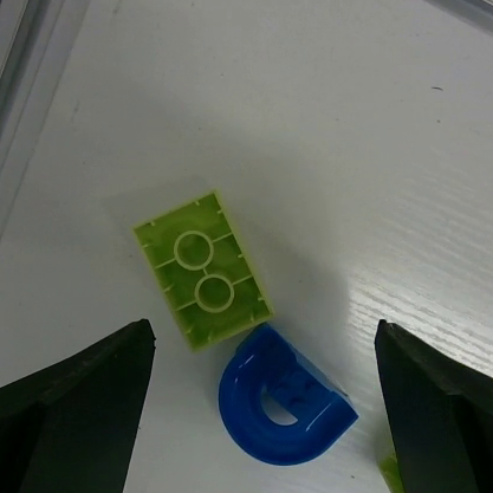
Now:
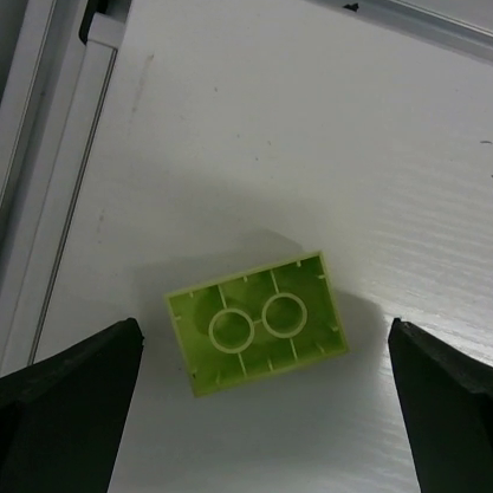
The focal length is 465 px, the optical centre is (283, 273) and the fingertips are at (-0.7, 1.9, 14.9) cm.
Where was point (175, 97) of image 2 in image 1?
[156, 5]
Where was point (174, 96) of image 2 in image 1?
[155, 3]
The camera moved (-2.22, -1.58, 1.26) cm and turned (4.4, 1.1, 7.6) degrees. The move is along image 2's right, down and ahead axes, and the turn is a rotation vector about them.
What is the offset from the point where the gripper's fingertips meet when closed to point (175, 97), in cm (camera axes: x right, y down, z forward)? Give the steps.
In image 1: (156, 5)
Lens distortion: small
With the camera's turn undone = (156, 5) rotated by (-4.4, -1.1, -7.6) degrees = (120, 68)
Parallax in x = 120 - 175 = -55 px
Pixels from centre = 120 - 283 = -163 px
Depth = (focal length * move right - pixels from centre * move ahead) / parallax = (465 * (-2.22) - (-163) * 1.26) / (-55) = (-1032.3 - (-205.38)) / (-55) = -826.92 / (-55) = 15.0 cm
Right of the camera = (x - centre x) * depth / focal length = (175 - 283) * 15.0 / 465 = -3.5 cm
Down from the camera = (y - centre y) * depth / focal length = (97 - 273) * 15.0 / 465 = -5.7 cm
Offset = (right, down, depth) - fingertips = (-3.5, -5.7, 15.0) - (-0.7, 1.9, 14.9) = (-2.8, -7.6, 0.1) cm
Between the fingers? no
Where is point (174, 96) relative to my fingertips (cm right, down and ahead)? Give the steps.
In image 1: (155, 3)
Lens distortion: small
With the camera's turn undone = (155, 3) rotated by (-4.4, -1.1, -7.6) degrees = (119, 66)
Parallax in x = 119 - 174 = -55 px
Pixels from centre = 119 - 283 = -164 px
Depth = (focal length * move right - pixels from centre * move ahead) / parallax = (465 * (-2.22) - (-164) * 1.26) / (-55) = (-1032.3 - (-206.64)) / (-55) = -825.66 / (-55) = 15.0 cm
Right of the camera = (x - centre x) * depth / focal length = (174 - 283) * 15.0 / 465 = -3.5 cm
Down from the camera = (y - centre y) * depth / focal length = (96 - 273) * 15.0 / 465 = -5.7 cm
Offset = (right, down, depth) - fingertips = (-3.5, -5.7, 15.0) - (-0.7, 1.9, 14.9) = (-2.8, -7.6, 0.1) cm
Between the fingers? no
